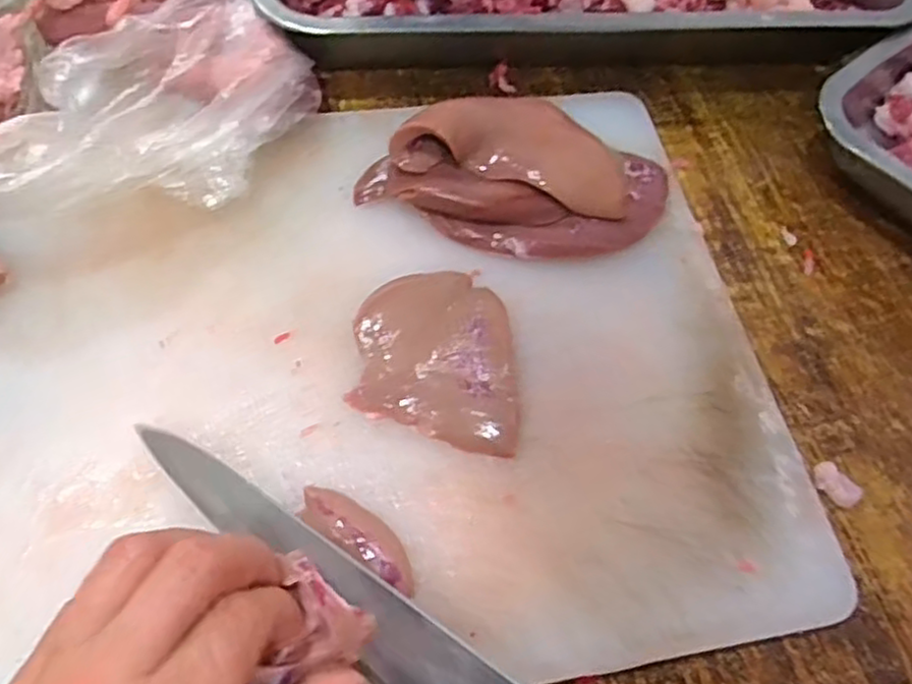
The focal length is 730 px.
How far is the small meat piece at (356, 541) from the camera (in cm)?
27.8
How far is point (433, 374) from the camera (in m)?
0.31
